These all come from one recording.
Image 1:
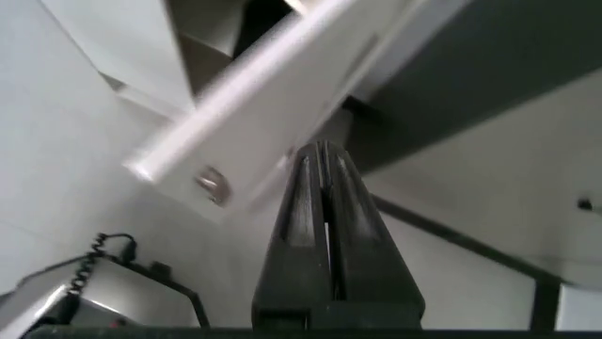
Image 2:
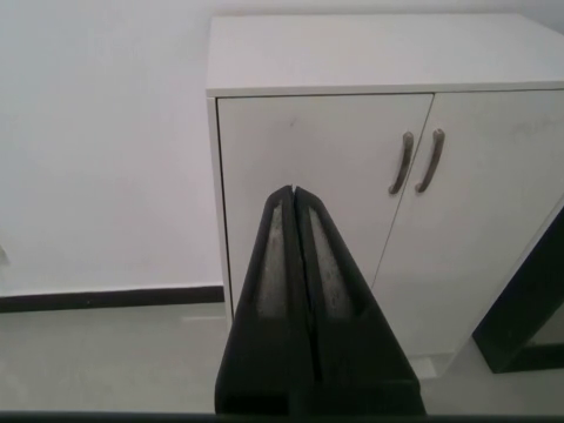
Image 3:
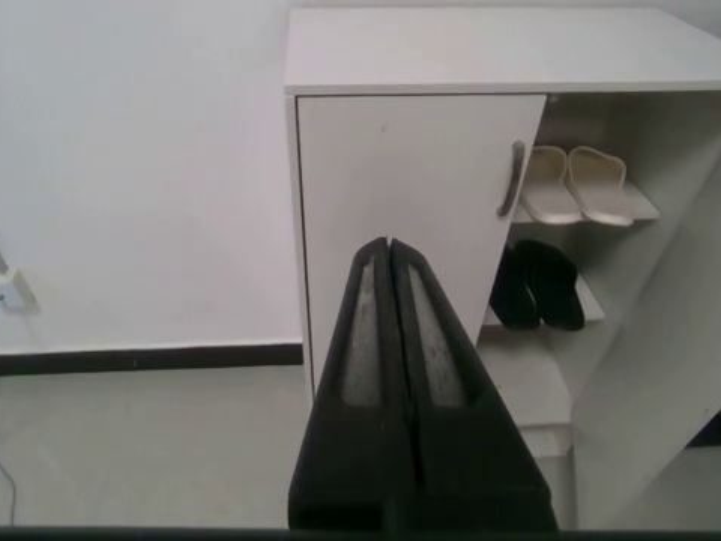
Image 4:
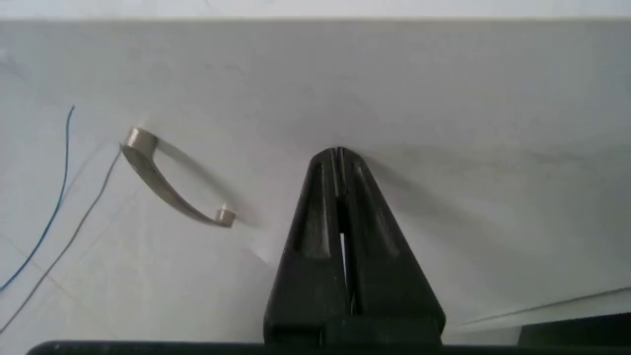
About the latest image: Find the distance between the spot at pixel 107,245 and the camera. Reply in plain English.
The estimated depth of the spot at pixel 107,245 from the camera is 1.046 m.

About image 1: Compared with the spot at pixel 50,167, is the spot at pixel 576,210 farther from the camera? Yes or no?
No

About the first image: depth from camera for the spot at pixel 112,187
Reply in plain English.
The z-distance from the camera to the spot at pixel 112,187 is 0.864 m.

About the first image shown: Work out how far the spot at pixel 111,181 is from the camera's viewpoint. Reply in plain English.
Measured from the camera, the spot at pixel 111,181 is 0.866 m away.

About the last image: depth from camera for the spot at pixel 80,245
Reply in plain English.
From the lens, the spot at pixel 80,245 is about 1.070 m away.

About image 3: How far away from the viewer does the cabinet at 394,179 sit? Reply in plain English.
The cabinet at 394,179 sits 0.521 m from the camera.

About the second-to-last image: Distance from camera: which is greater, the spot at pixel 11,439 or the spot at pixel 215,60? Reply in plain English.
Of the spot at pixel 11,439 and the spot at pixel 215,60, the one with the larger depth is the spot at pixel 11,439.

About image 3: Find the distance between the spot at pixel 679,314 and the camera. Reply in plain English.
In camera coordinates, the spot at pixel 679,314 has a depth of 0.656 m.

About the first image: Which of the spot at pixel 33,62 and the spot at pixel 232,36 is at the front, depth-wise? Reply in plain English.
Depth-wise, of the spot at pixel 33,62 and the spot at pixel 232,36, the nearer is the spot at pixel 232,36.

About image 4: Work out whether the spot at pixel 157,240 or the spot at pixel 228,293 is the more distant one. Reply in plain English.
Of the spot at pixel 157,240 and the spot at pixel 228,293, the one farther from the camera is the spot at pixel 157,240.

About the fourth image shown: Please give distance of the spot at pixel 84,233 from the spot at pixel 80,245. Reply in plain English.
The 3D distance between the spot at pixel 84,233 and the spot at pixel 80,245 comes to 0.041 m.

